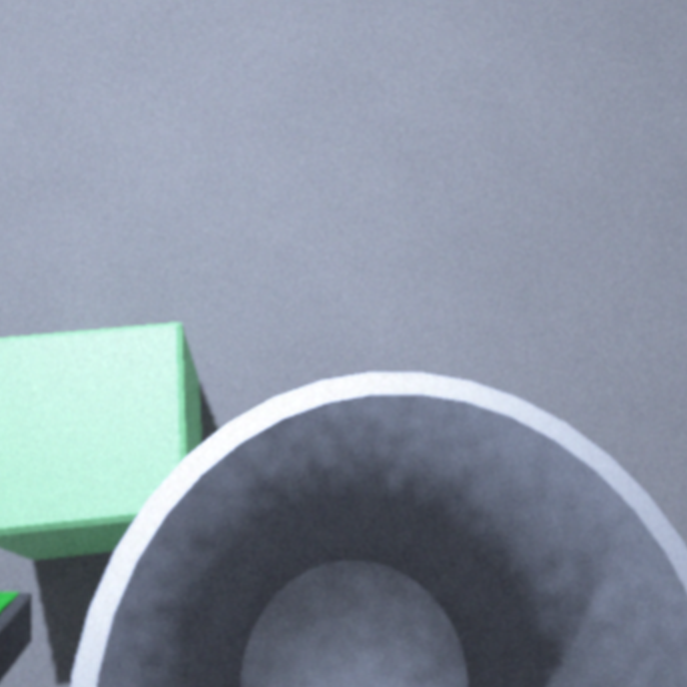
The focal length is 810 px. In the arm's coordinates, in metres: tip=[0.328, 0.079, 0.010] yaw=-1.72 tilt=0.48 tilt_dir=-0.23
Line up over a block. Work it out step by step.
Block: at (83, 435)
Where the gripper would land: (357, 636)
Error right in the image ≈ -0.061 m
Error up in the image ≈ 0.036 m
Image right, in the arm's axes = (cos(yaw), sin(yaw)) = (cos(-1.72), sin(-1.72)) = (-0.149, -0.989)
Image up, in the arm's axes = (-sin(yaw), cos(yaw)) = (0.989, -0.149)
Move = error right · image right + error up · image up = -0.061 · (-0.149, -0.989) + 0.036 · (0.989, -0.149) = (0.045, 0.055) m
New position = tip + move = (0.328, 0.079) + (0.045, 0.055) = (0.373, 0.134) m
Distance to move = √(0.045² + 0.055²) = 0.071 m
Lined up before the move (within 0.02 m)? 0.071 ≥ 0.02, so no
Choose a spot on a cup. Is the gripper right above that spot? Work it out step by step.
Cup: at (403, 579)
Where the gripper would land: (357, 636)
Error right in the image ≈ 0.011 m
Error up in the image ≈ 0.013 m
Image right, in the arm's axes = (cos(yaw), sin(yaw)) = (cos(-1.72), sin(-1.72)) = (-0.149, -0.989)
Image up, in the arm's axes = (-sin(yaw), cos(yaw)) = (0.989, -0.149)
Move = error right · image right + error up · image up = 0.011 · (-0.149, -0.989) + 0.013 · (0.989, -0.149) = (0.011, -0.013) m
New position = tip + move = (0.328, 0.079) + (0.011, -0.013) = (0.339, 0.066) m
Distance to move = √(0.011² + (-0.013)²) = 0.017 m
Lined up (within 0.02 m)? 0.017 < 0.02, so yes
